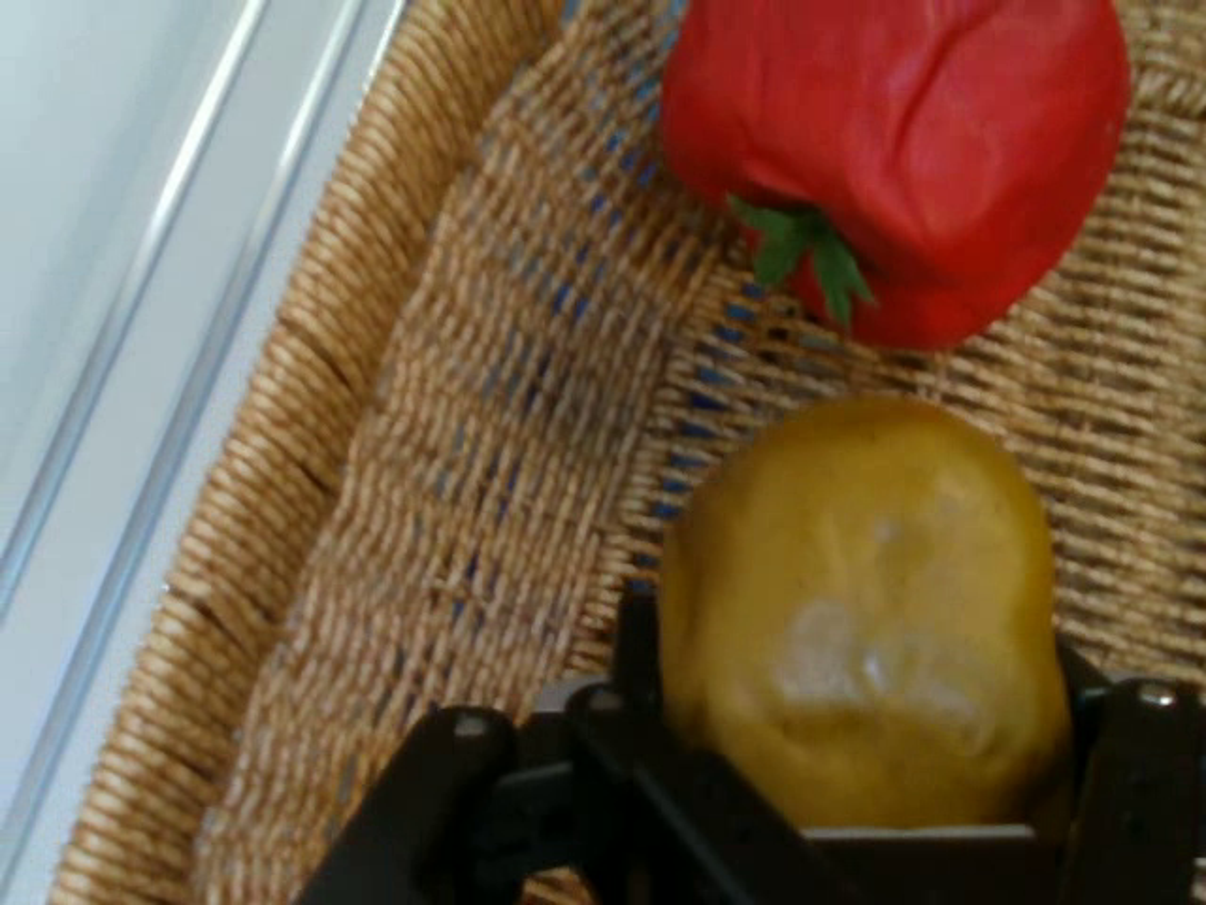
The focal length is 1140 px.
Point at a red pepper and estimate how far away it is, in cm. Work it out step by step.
Location: (918, 149)
Opposite edges: (677, 174), (1107, 174)
Size in the image = 1107 - 677 = 430 px
Physical size ~ 7.2 cm
Distance = focal length * physical size / size in the image = 1140 * 7.2 / 430 = 19.1 cm
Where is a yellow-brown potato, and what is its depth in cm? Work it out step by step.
Location: (860, 636)
Opposite edges: (660, 613), (1050, 613)
Size in the image = 1050 - 660 = 390 px
Physical size ~ 4.9 cm
Distance = focal length * physical size / size in the image = 1140 * 4.9 / 390 = 14.3 cm
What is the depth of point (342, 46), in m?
0.31
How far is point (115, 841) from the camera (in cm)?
15.9
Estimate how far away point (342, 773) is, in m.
0.20
